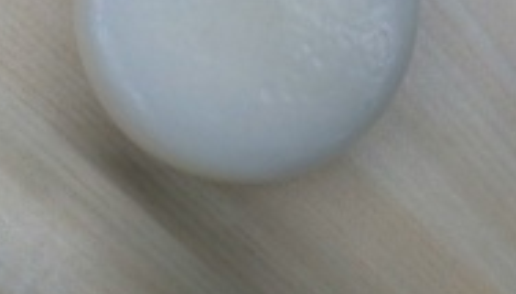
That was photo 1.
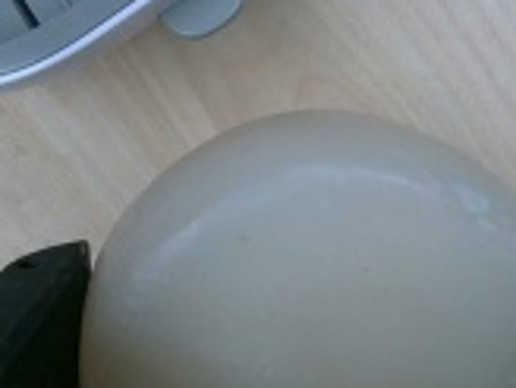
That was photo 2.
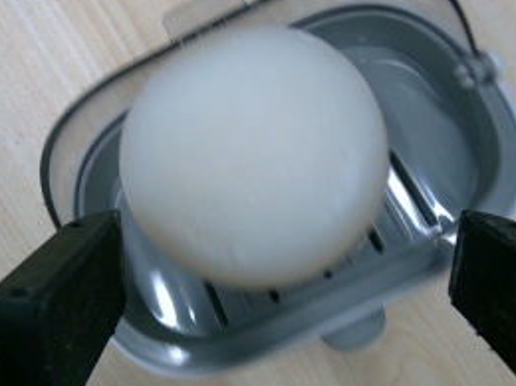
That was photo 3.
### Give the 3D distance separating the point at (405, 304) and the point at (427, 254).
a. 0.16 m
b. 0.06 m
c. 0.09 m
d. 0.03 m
b

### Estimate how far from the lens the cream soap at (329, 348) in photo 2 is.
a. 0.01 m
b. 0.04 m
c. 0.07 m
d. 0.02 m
c

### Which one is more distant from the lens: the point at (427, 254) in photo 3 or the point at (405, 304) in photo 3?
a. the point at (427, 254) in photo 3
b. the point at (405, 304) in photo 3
b

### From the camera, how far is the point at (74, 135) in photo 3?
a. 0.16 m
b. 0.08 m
a

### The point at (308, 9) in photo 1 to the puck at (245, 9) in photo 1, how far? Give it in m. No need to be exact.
0.01 m

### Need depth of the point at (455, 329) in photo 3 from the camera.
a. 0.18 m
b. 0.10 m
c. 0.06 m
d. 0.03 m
a

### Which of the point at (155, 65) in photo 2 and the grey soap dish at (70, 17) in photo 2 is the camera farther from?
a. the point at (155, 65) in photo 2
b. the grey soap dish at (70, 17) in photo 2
a

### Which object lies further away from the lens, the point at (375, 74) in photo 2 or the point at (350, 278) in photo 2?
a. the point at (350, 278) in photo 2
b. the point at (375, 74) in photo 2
b

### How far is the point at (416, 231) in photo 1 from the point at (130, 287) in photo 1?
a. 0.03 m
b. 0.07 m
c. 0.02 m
b

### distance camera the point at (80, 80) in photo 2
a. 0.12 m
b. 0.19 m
b

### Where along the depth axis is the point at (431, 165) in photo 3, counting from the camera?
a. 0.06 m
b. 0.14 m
b

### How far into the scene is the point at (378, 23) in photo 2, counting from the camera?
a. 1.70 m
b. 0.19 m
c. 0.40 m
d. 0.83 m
b

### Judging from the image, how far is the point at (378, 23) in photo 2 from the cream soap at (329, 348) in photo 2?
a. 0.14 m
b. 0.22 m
a

